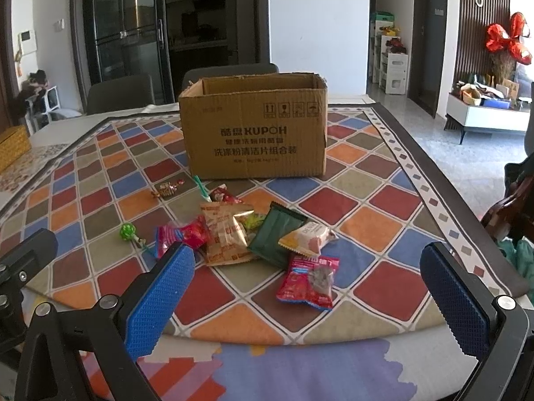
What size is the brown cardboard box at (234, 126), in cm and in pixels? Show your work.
True size: about 22.8 cm
Endpoints: (182, 128), (326, 123)
Size in the image = sqrt((326 - 182)^2 + (128 - 123)^2) = 144 px
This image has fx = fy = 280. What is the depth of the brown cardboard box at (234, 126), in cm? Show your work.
Depth = focal length * true size / size in the image = 280 * 22.8 / 144 = 44.3 cm
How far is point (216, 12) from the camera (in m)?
3.166
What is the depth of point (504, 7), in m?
1.944
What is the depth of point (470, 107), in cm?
208.5
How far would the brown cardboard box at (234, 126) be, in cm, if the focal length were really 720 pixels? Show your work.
Depth = focal length * true size / size in the image = 720 * 22.8 / 144 = 114.0 cm
